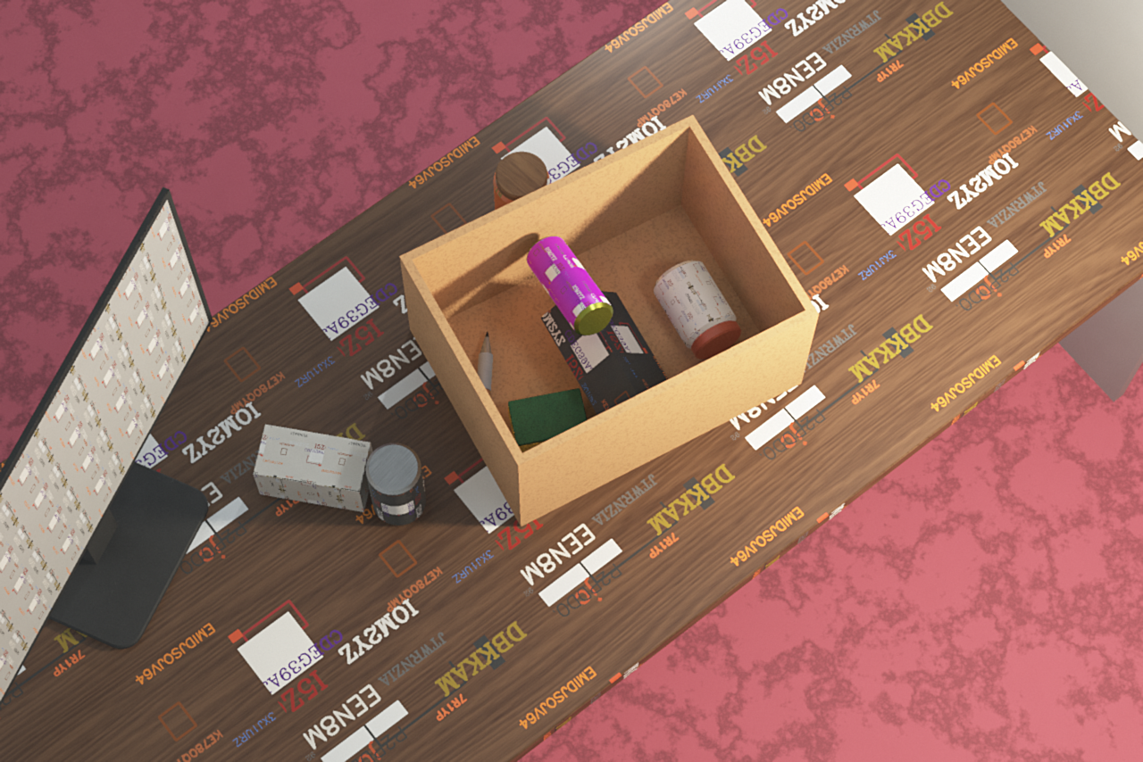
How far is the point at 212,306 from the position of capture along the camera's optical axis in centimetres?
375.8

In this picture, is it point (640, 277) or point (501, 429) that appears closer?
point (501, 429)

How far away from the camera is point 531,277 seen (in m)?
3.076

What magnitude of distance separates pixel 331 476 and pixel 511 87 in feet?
3.888

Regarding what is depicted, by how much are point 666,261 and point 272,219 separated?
0.947 meters

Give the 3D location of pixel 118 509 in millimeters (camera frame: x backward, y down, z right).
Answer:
(-2948, 158, -556)

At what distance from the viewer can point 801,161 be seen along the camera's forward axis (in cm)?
314.4

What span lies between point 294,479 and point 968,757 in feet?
3.850

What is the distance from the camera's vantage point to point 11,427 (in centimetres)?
368.0

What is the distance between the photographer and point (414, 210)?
311.5 cm

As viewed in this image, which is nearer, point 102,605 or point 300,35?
point 102,605

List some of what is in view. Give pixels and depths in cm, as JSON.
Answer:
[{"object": "box", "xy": [312, 467], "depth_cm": 290.1}, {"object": "sponge", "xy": [545, 417], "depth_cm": 296.3}]

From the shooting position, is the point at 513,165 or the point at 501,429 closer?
the point at 501,429

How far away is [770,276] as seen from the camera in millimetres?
2894

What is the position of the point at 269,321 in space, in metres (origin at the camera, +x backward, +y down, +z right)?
(-3.054, -0.076, -0.384)

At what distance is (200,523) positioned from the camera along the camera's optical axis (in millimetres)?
2944

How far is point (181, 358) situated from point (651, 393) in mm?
571

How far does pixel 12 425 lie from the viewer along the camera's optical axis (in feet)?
12.078
